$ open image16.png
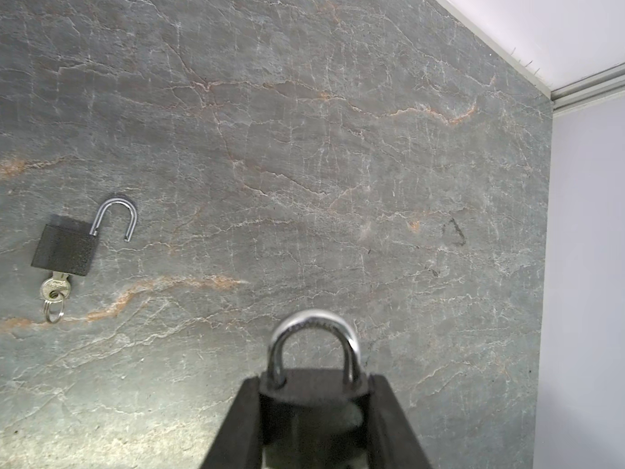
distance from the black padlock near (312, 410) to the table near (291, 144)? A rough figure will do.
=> roughly 26 centimeters
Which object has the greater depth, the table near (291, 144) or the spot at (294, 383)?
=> the table near (291, 144)
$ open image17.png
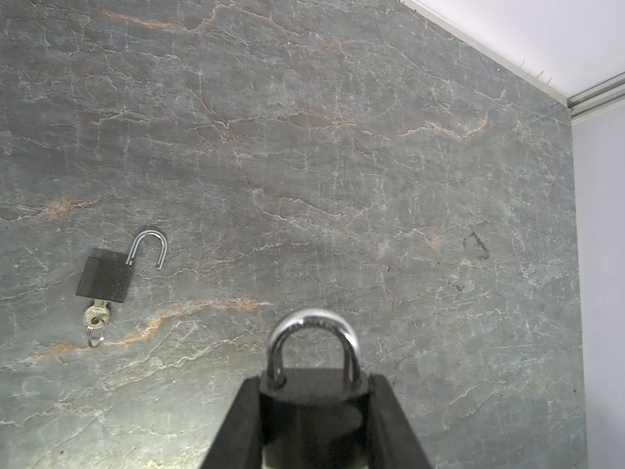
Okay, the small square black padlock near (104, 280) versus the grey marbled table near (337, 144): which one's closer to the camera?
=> the small square black padlock
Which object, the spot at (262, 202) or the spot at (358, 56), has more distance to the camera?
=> the spot at (358, 56)
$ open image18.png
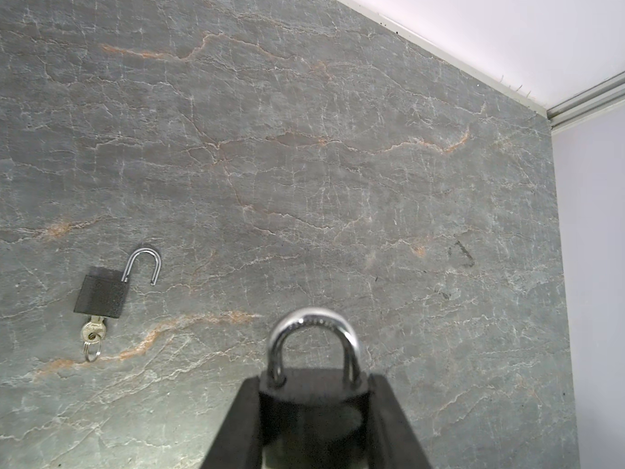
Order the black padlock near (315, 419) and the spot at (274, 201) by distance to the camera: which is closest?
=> the black padlock near (315, 419)
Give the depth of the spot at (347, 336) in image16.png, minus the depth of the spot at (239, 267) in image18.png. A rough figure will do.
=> -22 centimeters
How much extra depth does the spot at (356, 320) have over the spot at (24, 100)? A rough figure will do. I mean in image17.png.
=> roughly 9 centimeters
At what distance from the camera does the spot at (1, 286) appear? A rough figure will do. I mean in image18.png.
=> roughly 23 centimeters
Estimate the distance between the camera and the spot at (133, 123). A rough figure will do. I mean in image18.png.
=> roughly 29 centimeters
